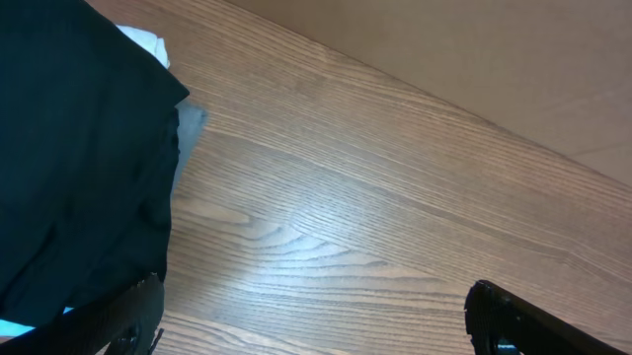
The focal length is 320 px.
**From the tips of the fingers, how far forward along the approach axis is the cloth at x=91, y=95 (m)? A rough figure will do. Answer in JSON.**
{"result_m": 0.14}

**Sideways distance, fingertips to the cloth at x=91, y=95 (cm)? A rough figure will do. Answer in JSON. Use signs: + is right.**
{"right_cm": -15}

